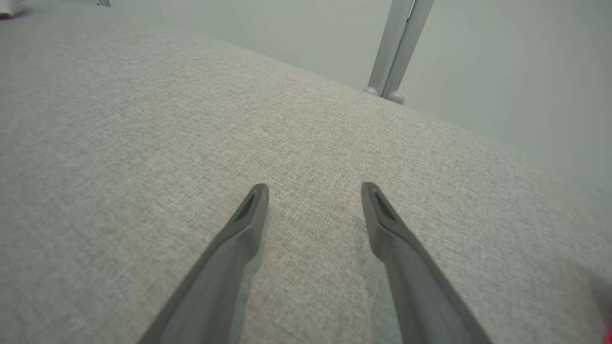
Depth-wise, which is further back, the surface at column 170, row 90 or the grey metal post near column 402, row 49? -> The grey metal post near column 402, row 49
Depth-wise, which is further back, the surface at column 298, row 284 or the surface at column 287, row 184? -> The surface at column 287, row 184
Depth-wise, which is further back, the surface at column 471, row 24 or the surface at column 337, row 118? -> The surface at column 471, row 24
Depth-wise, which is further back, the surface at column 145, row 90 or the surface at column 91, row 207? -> The surface at column 145, row 90
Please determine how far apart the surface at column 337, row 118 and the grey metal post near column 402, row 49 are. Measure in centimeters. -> 39.1 centimetres
